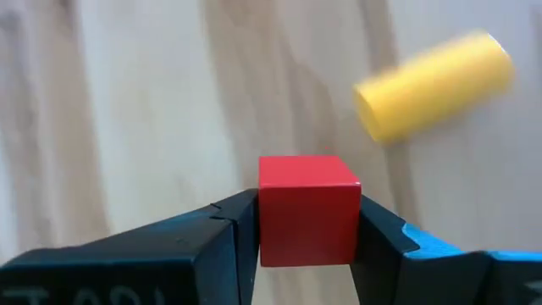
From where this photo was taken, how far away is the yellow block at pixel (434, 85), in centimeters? 12.4 centimeters
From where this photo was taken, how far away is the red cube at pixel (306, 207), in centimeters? 8.2 centimeters
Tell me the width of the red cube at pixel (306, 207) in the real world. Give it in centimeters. 3.0 centimeters
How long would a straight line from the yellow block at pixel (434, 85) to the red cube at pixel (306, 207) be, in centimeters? 8.9 centimeters
